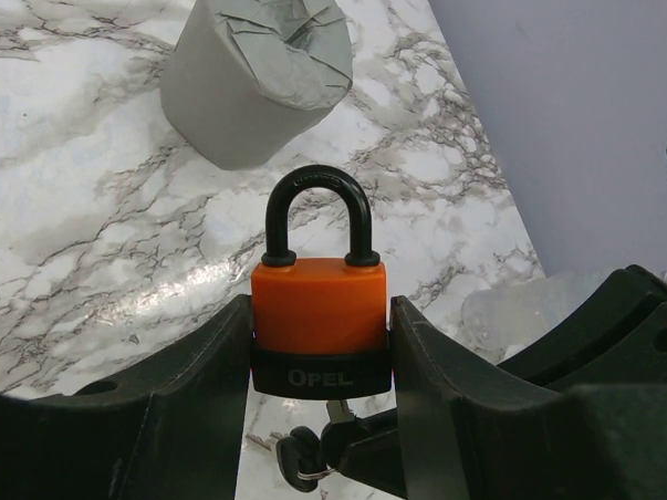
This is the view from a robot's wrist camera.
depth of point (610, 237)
54.1 centimetres.
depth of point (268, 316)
13.4 centimetres.
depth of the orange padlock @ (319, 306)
13.1 centimetres.
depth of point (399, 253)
43.6 centimetres.
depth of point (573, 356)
14.4 centimetres.
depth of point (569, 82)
52.9 centimetres.
